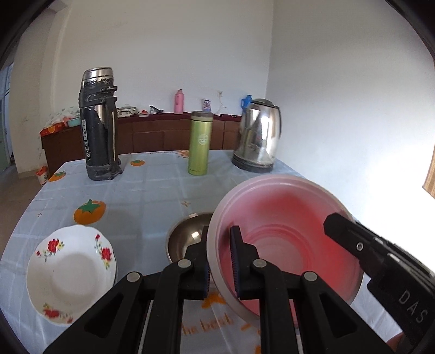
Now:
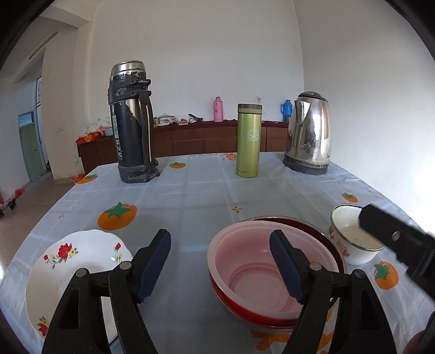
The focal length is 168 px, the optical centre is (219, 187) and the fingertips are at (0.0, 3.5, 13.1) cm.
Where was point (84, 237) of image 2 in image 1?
[68, 231]
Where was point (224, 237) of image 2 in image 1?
[175, 227]
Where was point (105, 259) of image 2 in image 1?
[89, 249]
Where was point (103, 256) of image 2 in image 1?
[86, 246]
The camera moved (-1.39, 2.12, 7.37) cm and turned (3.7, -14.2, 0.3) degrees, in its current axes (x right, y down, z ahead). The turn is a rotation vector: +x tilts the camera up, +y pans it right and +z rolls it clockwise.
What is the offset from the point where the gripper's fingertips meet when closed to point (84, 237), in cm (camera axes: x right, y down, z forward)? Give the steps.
Same point in image 1: (68, 231)
Lens distortion: too large to triangulate
Depth ~ 17.3 cm
Right of the camera ~ -19.2 cm
Down from the camera ~ 7.0 cm
From the fingertips = (right, down, depth) - fingertips = (-19.2, 7.0, 17.3) - (0.0, 3.5, 13.1) = (-19.2, 3.5, 4.2) cm
Would the fingertips close on that exact spot? no
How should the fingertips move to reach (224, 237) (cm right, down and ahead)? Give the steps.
Same point in image 1: (175, 227)
Lens distortion: small
Without the rotation = (175, 227) rotated by (-3.7, 14.2, -0.3) degrees = (217, 237)
Shift in x = 217 - 224 = -7 px, too small to triangulate
Depth ~ 14.9 cm
Right of the camera ~ 0.5 cm
Down from the camera ~ 4.6 cm
From the fingertips = (right, down, depth) - fingertips = (0.5, 4.6, 14.9) - (0.0, 3.5, 13.1) = (0.5, 1.1, 1.8) cm
Would the fingertips close on that exact spot? maybe
